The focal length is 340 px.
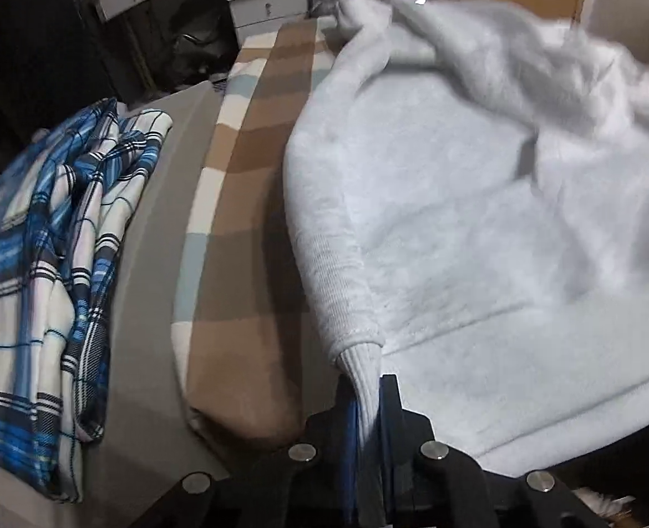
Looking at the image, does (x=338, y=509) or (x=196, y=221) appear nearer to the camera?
(x=338, y=509)

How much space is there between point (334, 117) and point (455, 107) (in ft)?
0.380

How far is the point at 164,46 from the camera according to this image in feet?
3.877

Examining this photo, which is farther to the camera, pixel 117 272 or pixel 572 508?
pixel 117 272

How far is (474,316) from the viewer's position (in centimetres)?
12.7

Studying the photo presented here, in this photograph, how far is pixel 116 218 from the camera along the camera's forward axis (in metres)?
0.150

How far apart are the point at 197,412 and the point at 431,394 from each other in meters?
0.113

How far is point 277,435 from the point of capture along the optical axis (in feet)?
0.452

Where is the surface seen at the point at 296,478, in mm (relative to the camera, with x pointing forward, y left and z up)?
(68, 8, -50)

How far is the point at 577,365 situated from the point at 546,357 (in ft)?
0.052

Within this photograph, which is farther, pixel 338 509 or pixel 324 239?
pixel 324 239

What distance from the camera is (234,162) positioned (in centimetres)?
24.6

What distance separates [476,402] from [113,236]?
0.176m

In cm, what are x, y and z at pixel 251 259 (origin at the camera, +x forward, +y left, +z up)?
(19.0, 4.2, 0.3)

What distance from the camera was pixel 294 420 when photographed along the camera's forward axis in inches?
5.48

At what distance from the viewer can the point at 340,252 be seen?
0.133 meters

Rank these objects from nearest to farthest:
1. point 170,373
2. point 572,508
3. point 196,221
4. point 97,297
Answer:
point 572,508, point 97,297, point 170,373, point 196,221

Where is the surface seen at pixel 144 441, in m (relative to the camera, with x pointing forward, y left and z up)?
(0.122, 0.083, -0.075)

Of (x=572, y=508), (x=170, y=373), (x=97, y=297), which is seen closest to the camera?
(x=572, y=508)

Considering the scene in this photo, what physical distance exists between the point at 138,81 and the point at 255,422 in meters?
1.764

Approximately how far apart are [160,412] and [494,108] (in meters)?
0.316

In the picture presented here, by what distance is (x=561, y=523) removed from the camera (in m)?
0.041

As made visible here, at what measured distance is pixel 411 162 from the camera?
0.724ft
